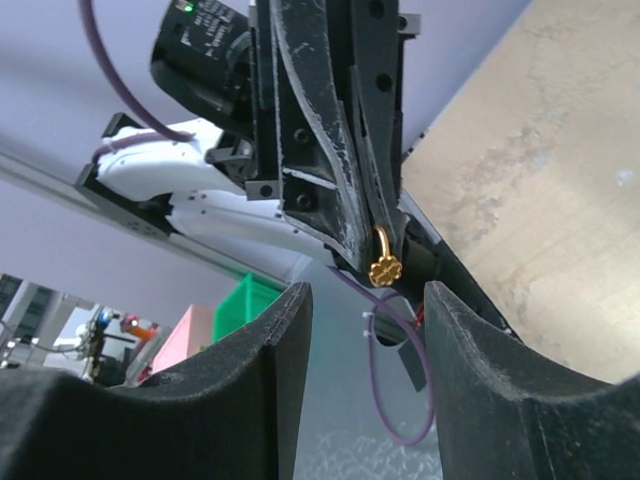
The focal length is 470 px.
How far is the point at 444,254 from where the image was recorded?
1.868 feet

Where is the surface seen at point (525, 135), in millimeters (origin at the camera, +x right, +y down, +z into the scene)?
(252, -129, 548)

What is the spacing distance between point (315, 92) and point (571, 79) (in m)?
0.468

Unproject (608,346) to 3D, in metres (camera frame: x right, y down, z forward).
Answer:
(0.242, 0.089, 0.365)

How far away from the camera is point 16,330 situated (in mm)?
1342

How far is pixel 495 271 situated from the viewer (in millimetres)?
498

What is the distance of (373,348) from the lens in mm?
603

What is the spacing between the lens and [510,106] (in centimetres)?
59.2

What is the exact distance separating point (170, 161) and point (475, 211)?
0.354 meters

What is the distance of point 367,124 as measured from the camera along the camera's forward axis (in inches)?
7.24

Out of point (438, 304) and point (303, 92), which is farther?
point (303, 92)

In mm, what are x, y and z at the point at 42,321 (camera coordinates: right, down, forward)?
(-775, 229, 1398)

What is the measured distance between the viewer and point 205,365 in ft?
0.274

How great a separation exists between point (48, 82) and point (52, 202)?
0.196 meters

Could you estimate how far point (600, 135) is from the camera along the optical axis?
45.8 cm

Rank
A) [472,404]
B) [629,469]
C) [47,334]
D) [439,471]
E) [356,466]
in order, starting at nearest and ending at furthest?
1. [629,469]
2. [472,404]
3. [439,471]
4. [356,466]
5. [47,334]

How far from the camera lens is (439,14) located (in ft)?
2.257

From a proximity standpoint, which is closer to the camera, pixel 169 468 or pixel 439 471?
pixel 169 468

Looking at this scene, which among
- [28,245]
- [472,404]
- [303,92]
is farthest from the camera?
[28,245]

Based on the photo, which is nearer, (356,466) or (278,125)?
(278,125)

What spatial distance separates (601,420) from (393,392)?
0.532m

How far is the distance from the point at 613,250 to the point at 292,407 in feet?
1.294

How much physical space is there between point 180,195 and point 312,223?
34.3cm
